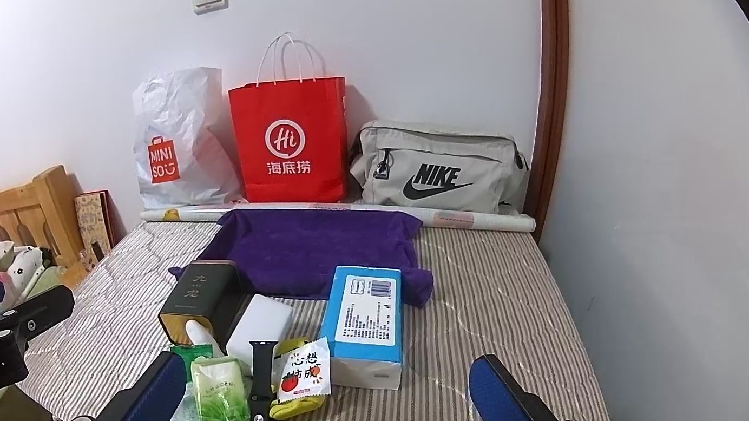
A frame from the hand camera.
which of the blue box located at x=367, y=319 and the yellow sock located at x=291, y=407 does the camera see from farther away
the blue box
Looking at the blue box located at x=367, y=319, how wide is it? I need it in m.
0.089 meters
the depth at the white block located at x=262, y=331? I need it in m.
0.356 meters
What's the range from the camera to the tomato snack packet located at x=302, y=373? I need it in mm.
323 millimeters
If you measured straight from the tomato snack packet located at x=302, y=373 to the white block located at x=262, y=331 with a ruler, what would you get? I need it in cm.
6.7 centimeters
